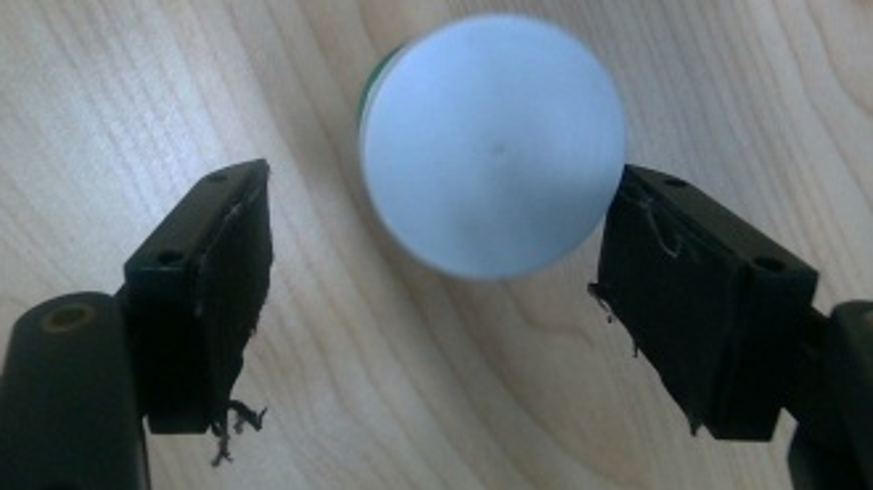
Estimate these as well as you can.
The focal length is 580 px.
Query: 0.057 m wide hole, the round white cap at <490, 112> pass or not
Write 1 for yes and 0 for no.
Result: 1
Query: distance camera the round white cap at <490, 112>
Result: Somewhere near 0.085 m.
